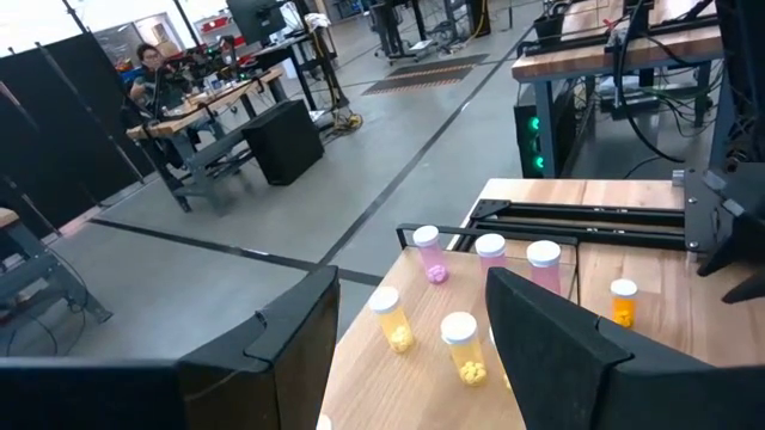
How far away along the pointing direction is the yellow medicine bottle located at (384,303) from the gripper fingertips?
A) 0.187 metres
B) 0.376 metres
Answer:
A
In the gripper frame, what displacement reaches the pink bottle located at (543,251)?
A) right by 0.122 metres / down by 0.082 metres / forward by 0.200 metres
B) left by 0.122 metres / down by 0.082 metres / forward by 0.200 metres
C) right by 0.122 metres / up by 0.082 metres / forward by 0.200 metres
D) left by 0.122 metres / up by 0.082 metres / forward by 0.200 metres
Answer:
A
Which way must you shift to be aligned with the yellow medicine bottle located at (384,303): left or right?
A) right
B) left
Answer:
B
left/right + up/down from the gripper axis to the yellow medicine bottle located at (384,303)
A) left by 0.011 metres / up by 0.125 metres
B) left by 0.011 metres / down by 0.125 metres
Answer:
B
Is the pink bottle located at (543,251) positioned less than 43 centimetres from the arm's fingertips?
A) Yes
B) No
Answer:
A
